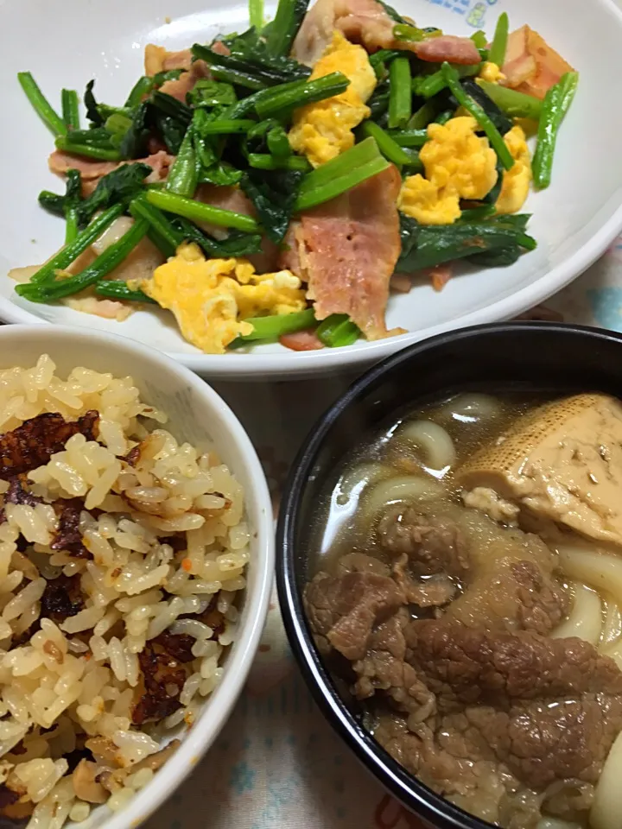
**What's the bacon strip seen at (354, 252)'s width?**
1.2 inches

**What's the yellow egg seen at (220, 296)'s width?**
1.2 inches

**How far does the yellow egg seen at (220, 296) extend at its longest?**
2.0 inches

